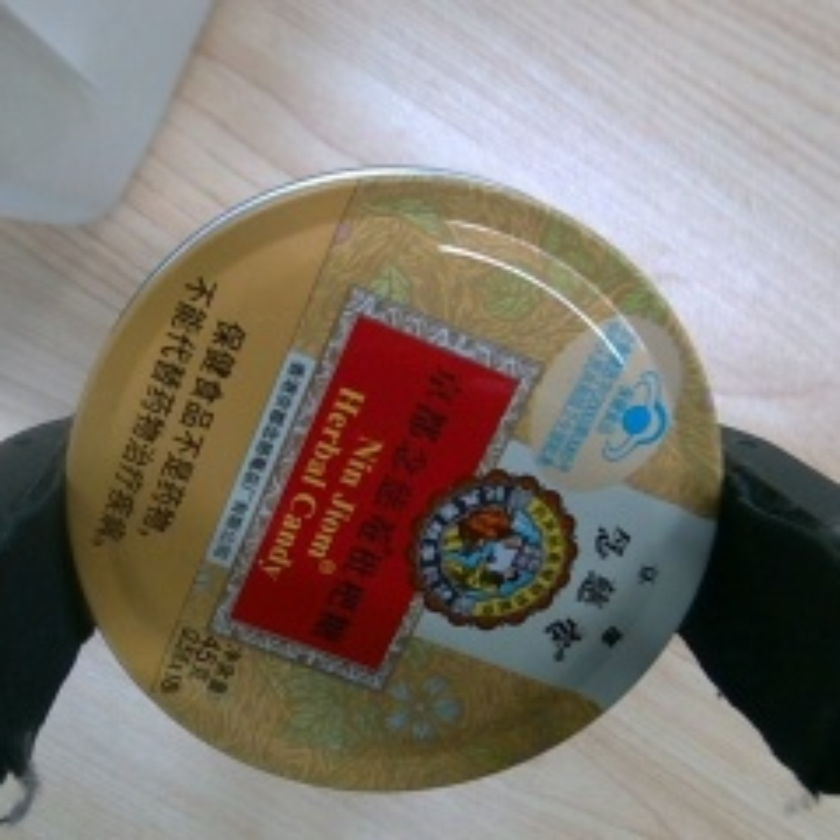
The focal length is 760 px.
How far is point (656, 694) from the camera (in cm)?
21.2
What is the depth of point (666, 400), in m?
0.078
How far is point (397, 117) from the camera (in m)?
0.188
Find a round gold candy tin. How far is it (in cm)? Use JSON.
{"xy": [393, 456], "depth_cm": 7.8}
